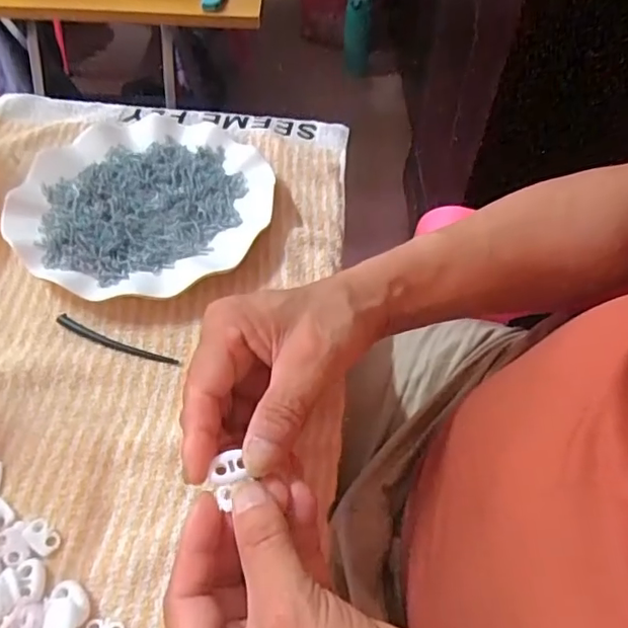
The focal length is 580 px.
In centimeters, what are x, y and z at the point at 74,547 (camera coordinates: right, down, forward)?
(-12.3, 12.0, 30.4)

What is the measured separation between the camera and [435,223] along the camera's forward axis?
46.9 centimetres

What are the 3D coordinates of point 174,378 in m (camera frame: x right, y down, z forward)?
(-0.086, 0.040, 0.362)

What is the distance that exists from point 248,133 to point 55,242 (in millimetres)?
196

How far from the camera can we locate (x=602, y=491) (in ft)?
0.770

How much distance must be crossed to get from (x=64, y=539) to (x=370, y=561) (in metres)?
0.170

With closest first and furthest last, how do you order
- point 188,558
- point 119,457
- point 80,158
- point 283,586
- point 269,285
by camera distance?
point 283,586
point 188,558
point 119,457
point 269,285
point 80,158

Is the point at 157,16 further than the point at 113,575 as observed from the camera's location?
Yes

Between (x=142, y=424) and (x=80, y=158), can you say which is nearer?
(x=142, y=424)

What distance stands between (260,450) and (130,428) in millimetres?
107

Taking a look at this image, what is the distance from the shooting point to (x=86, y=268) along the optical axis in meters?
0.388

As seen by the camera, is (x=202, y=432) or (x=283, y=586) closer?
(x=283, y=586)

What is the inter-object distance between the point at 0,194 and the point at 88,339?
16.0 centimetres

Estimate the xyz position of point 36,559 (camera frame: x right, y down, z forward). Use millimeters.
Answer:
(-138, 122, 296)

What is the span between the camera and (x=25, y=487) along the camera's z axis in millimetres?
320

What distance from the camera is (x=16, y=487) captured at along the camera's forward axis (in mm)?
320

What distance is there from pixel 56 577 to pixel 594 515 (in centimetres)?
25.3

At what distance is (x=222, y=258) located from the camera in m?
0.402

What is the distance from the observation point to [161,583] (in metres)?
0.294

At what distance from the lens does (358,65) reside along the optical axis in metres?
1.513

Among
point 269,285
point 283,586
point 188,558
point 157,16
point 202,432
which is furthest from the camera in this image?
point 157,16

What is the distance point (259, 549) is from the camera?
0.779 feet
